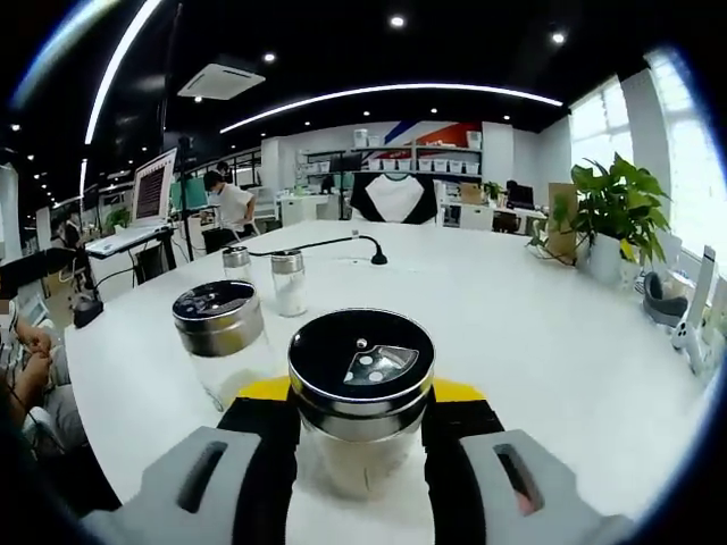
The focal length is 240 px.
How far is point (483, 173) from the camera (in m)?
4.125
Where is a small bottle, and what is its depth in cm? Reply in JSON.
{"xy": [289, 271], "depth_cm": 30.3}
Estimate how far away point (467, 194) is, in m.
2.610
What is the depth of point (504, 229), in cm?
299.0
